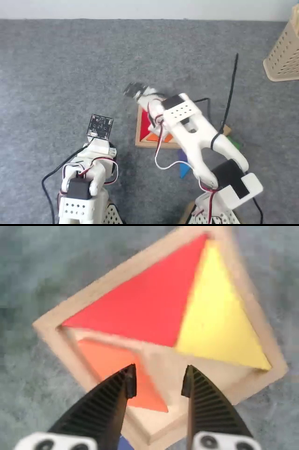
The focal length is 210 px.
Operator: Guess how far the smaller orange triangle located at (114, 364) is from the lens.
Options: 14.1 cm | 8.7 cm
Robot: 14.1 cm
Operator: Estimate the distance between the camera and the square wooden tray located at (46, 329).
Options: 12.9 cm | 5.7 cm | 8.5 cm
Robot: 12.9 cm
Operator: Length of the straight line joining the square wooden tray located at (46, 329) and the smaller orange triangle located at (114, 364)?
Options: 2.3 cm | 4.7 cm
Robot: 4.7 cm
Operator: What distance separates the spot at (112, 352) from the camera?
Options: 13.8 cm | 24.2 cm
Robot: 13.8 cm
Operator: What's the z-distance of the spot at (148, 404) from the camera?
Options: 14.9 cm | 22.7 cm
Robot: 14.9 cm
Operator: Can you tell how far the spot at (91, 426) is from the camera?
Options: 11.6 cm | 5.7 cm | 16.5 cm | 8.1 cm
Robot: 8.1 cm
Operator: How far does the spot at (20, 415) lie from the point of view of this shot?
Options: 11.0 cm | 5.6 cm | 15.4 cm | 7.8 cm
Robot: 15.4 cm
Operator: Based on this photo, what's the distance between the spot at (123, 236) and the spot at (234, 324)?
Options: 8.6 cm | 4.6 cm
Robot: 8.6 cm
